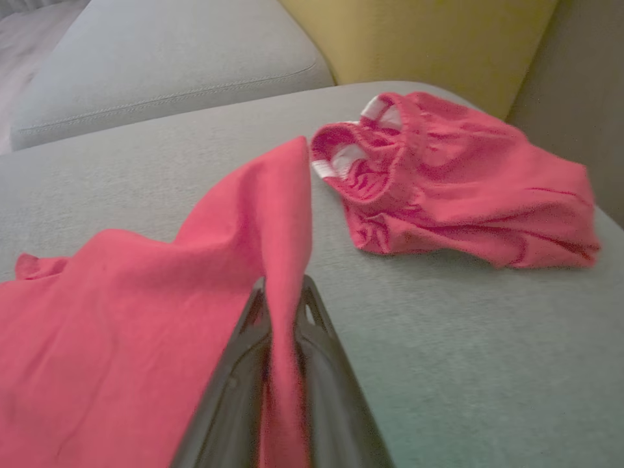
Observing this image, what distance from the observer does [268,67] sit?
526mm

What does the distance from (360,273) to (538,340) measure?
0.105 meters

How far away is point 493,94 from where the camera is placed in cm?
58.8

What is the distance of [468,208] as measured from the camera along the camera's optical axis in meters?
0.203

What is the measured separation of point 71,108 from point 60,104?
0.022m

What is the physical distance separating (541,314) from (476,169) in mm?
98

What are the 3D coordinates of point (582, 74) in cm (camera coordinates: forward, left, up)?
(52.9, -41.3, 24.3)

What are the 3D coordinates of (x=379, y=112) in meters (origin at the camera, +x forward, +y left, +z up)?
(0.279, -0.055, 0.100)

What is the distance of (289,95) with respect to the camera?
0.402 m

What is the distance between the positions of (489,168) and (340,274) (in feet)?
0.400

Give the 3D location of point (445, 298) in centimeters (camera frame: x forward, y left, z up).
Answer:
(19.9, -8.0, -3.9)

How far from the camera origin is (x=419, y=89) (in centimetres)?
42.3

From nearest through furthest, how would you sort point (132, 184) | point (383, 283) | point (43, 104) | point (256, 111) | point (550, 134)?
point (383, 283) → point (132, 184) → point (256, 111) → point (43, 104) → point (550, 134)

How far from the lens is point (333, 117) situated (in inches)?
13.52

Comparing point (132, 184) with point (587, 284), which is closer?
point (587, 284)

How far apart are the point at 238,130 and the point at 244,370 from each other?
0.301 metres

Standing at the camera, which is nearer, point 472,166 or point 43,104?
point 472,166

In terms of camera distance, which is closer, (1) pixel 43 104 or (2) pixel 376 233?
(2) pixel 376 233

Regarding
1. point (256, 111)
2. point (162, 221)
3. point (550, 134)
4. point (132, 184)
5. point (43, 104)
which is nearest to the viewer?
point (162, 221)

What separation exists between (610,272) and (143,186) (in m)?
0.345

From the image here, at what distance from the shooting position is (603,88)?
1.682 feet

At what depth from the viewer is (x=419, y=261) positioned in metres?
0.215

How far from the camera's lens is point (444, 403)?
0.528 feet
